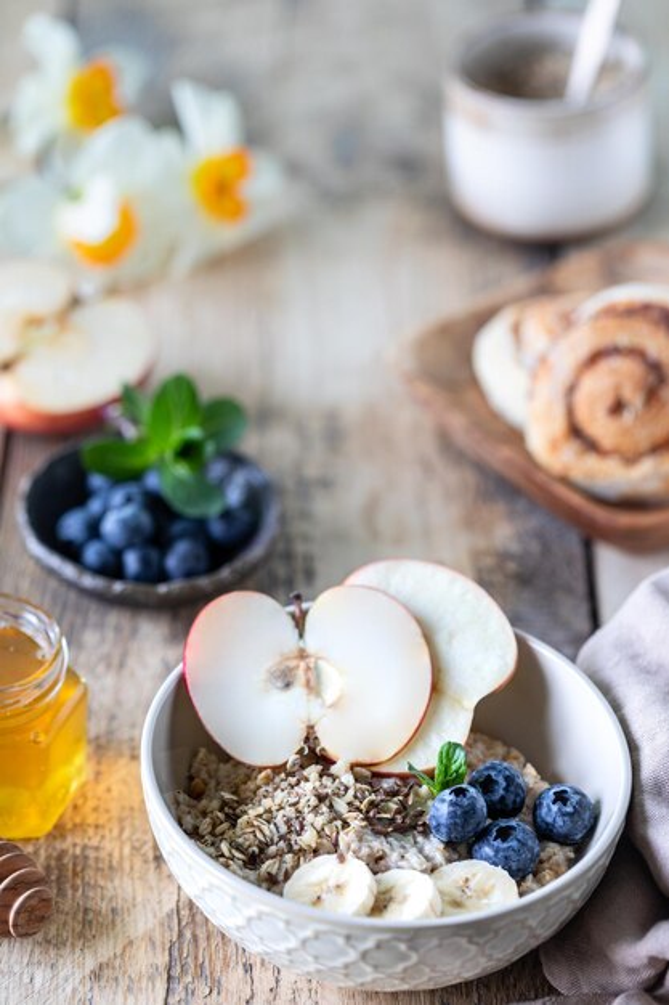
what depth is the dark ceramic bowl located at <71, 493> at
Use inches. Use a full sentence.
Looking through the camera, the dark ceramic bowl located at <71, 493> is about 33.9 inches away.
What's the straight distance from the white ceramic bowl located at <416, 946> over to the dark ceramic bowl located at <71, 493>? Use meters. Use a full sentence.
The straight-line distance between the white ceramic bowl located at <416, 946> and the dark ceramic bowl located at <71, 493> is 0.285 meters.
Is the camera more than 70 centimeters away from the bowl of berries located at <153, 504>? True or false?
true
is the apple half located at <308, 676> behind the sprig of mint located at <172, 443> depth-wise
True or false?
false
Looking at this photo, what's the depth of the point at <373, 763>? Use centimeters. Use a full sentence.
The point at <373, 763> appears at a camera distance of 69.4 centimeters.
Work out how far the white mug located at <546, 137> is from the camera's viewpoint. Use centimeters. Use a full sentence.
From the viewpoint of this photo, the white mug located at <546, 137> is 96.8 centimeters away.
